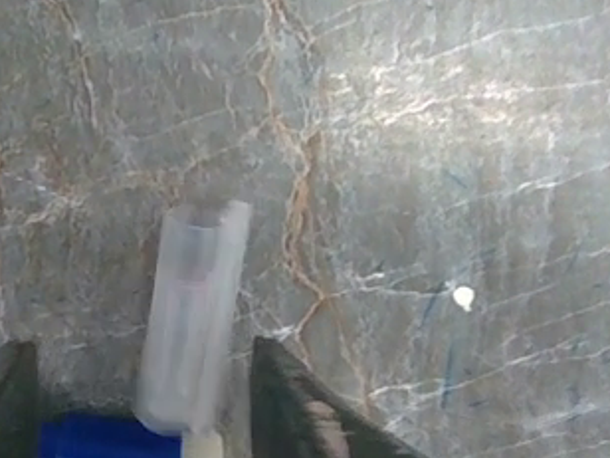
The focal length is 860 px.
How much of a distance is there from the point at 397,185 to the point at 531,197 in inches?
0.92

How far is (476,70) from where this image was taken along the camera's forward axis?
0.147 m

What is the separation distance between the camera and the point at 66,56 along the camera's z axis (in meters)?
0.137

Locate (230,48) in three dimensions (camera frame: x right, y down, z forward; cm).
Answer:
(-1.3, -2.9, 14.0)

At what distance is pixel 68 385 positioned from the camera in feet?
0.524

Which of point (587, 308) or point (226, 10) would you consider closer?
point (226, 10)

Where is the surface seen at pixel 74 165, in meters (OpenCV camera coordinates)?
(-0.040, -0.011, 0.144)

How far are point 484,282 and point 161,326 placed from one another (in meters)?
0.059

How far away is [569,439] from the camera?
0.176 meters

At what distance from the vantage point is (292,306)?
159mm

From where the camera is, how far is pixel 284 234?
153mm

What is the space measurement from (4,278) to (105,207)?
24 mm

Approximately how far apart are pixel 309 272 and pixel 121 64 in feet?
0.164

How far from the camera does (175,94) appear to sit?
14.2 cm

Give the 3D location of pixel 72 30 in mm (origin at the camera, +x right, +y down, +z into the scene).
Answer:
(-38, -32, 136)

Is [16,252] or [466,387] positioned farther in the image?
[466,387]

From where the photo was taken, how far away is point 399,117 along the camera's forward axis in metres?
0.148

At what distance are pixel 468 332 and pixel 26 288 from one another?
82 mm

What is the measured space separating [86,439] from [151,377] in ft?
0.055

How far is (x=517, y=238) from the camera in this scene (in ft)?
0.521

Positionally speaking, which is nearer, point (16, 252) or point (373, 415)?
point (16, 252)
